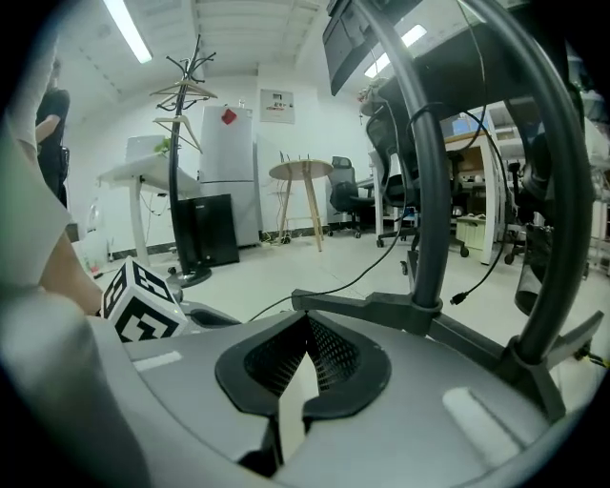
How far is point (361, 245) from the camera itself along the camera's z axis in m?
1.256

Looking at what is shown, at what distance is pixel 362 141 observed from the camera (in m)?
2.160

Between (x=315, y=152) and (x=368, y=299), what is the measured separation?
2.074 meters

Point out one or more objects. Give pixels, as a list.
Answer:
- coat rack (175,96)

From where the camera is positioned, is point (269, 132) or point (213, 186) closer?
point (213, 186)

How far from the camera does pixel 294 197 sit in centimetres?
183.0

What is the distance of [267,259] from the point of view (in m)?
1.024

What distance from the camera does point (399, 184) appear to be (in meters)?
0.814

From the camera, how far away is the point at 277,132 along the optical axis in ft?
5.223

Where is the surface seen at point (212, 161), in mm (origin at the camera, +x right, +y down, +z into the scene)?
(-878, -752, 1101)

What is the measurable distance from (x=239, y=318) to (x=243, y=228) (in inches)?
43.33

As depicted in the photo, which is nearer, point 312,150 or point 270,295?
point 270,295

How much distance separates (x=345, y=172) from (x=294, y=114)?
3.651 feet

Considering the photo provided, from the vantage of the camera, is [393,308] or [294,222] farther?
[294,222]

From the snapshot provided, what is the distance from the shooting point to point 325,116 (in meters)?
1.779

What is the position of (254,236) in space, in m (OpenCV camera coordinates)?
(-0.533, -0.052, 1.422)

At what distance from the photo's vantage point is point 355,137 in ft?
6.820

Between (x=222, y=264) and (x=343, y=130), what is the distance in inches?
100.14
